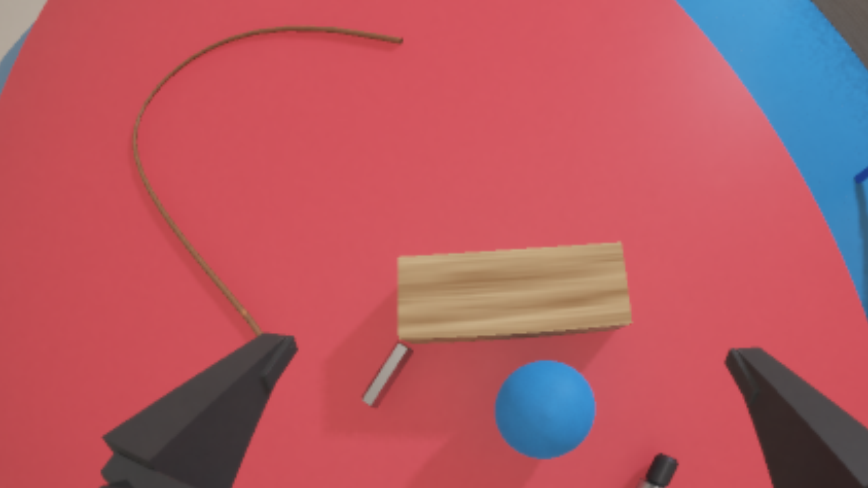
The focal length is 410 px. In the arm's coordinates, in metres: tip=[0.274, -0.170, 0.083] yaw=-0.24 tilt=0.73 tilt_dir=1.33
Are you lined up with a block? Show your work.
Block: at (513, 293)
Spot straight below the gripper: (510, 364)
Gap right in the image ≈ 0.000 m
Gap up in the image ≈ 0.027 m
Image right, in the arm's axes = (cos(yaw), sin(yaw)) = (cos(-0.24), sin(-0.24)) = (0.971, -0.238)
Image up, in the arm's axes = (-sin(yaw), cos(yaw)) = (0.238, 0.971)
Move = gap right · image right + gap up · image up = 0.000 · (0.971, -0.238) + 0.027 · (0.238, 0.971) = (0.006, 0.026) m
New position = tip + move = (0.274, -0.170) + (0.006, 0.026) = (0.280, -0.144) m
Distance to move = √(0.006² + 0.026²) = 0.027 m
Lined up (within 0.02 m)? 0.027 ≥ 0.02, so no
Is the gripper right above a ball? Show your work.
Ball: at (544, 408)
Spot straight below the gripper: (510, 364)
Gap right in the image ≈ 0.012 m
Gap up in the image ≈ -0.017 m
Image right, in the arm's axes = (cos(yaw), sin(yaw)) = (cos(-0.24), sin(-0.24)) = (0.971, -0.238)
Image up, in the arm's axes = (-sin(yaw), cos(yaw)) = (0.238, 0.971)
Move = gap right · image right + gap up · image up = 0.012 · (0.971, -0.238) + (-0.017) · (0.238, 0.971) = (0.008, -0.019) m
New position = tip + move = (0.274, -0.170) + (0.008, -0.019) = (0.282, -0.189) m
Distance to move = √(0.008² + (-0.019)²) = 0.021 m
Lined up (within 0.02 m)? 0.021 ≥ 0.02, so no
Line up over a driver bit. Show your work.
Driver bit: at (387, 375)
Spot straight below the gripper: (510, 364)
Gap right in the image ≈ -0.054 m
Gap up in the image ≈ -0.008 m
Image right, in the arm's axes = (cos(yaw), sin(yaw)) = (cos(-0.24), sin(-0.24)) = (0.971, -0.238)
Image up, in the arm's axes = (-sin(yaw), cos(yaw)) = (0.238, 0.971)
Move = gap right · image right + gap up · image up = -0.054 · (0.971, -0.238) + (-0.008) · (0.238, 0.971) = (-0.054, 0.005) m
New position = tip + move = (0.274, -0.170) + (-0.054, 0.005) = (0.220, -0.165) m
Distance to move = √((-0.054)² + 0.005²) = 0.054 m
Lined up to begin with (within 0.02 m)? 0.054 ≥ 0.02, so no
